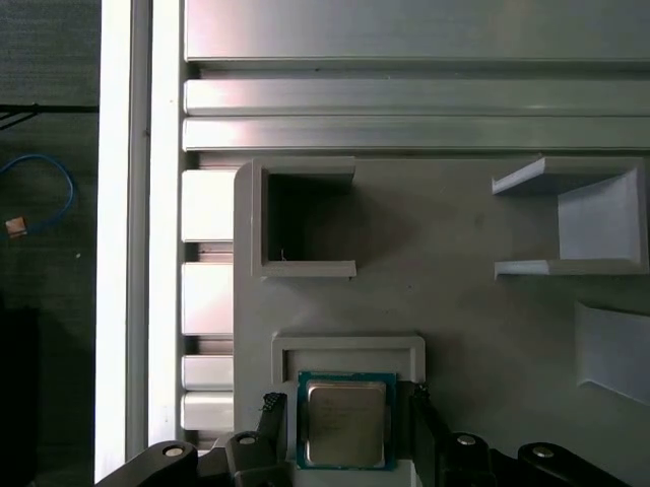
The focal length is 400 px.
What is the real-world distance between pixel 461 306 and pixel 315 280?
0.201 feet

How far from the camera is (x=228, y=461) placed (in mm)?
97

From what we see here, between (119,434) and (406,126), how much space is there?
18.1 cm

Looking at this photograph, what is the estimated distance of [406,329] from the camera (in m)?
0.165

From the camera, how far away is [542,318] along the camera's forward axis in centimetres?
16.5

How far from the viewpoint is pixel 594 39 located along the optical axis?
17.6 cm

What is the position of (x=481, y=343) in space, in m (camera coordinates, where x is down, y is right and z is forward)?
(0.039, 0.064, 0.165)

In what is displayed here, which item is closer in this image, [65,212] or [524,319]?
[524,319]

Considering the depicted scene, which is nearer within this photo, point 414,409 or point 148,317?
point 414,409

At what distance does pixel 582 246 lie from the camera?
152 mm

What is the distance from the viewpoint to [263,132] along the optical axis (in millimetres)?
174

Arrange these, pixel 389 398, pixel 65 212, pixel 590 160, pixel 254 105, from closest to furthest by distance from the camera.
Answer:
pixel 590 160 < pixel 389 398 < pixel 254 105 < pixel 65 212

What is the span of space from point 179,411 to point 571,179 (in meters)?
0.179

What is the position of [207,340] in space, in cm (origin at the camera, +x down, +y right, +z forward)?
(4.0, -5.1, 17.5)

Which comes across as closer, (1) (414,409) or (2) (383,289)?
(1) (414,409)

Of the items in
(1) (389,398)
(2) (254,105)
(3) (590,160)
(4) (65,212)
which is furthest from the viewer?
(4) (65,212)

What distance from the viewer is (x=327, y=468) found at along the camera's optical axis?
15.1cm

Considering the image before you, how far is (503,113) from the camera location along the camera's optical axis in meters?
0.175

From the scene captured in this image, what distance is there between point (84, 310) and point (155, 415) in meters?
1.004

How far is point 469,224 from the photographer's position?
0.546 ft

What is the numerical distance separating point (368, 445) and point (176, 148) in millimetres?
144

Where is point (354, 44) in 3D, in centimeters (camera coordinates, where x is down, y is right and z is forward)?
(-9.0, 1.3, 17.5)

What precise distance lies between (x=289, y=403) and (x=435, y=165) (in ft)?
0.368
